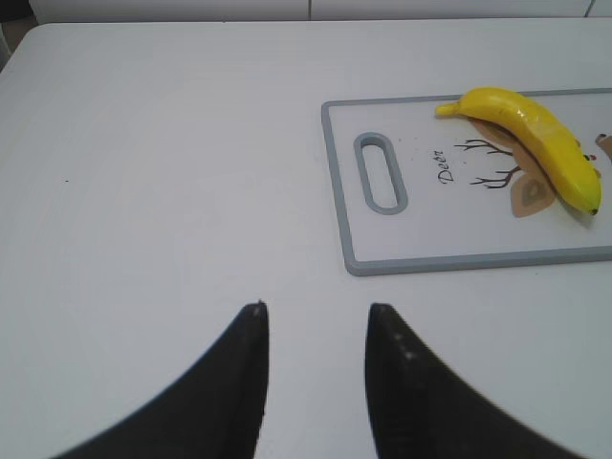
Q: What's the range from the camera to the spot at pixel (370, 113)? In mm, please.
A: The camera is 524 millimetres from the spot at pixel (370, 113).
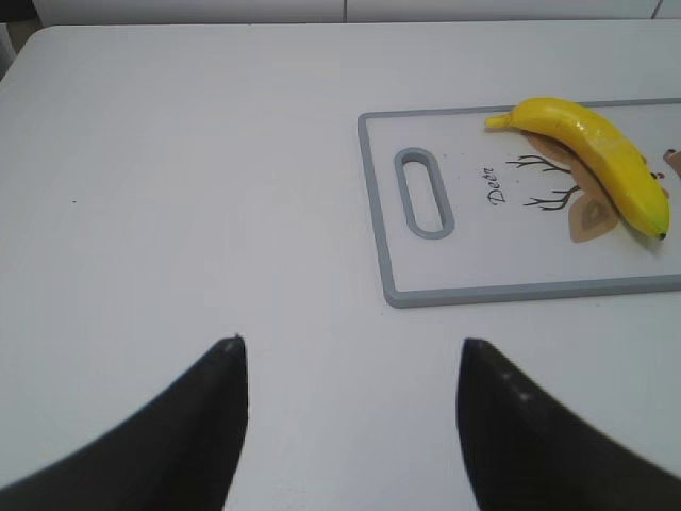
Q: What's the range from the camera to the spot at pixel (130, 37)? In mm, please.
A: The camera is 633 millimetres from the spot at pixel (130, 37).
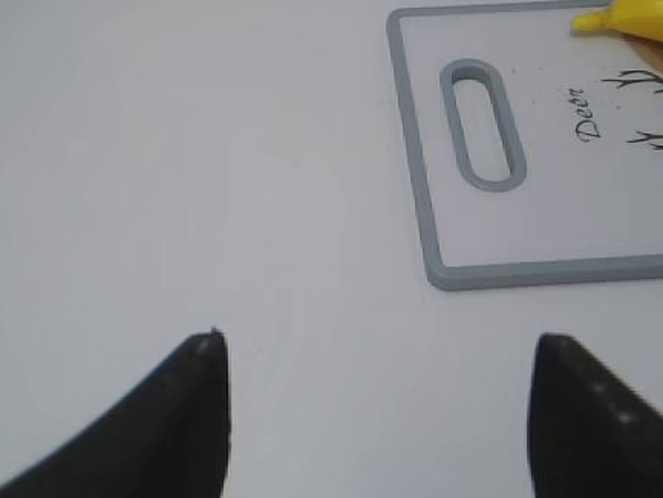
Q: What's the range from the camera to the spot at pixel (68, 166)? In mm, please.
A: The camera is 448 millimetres from the spot at pixel (68, 166).
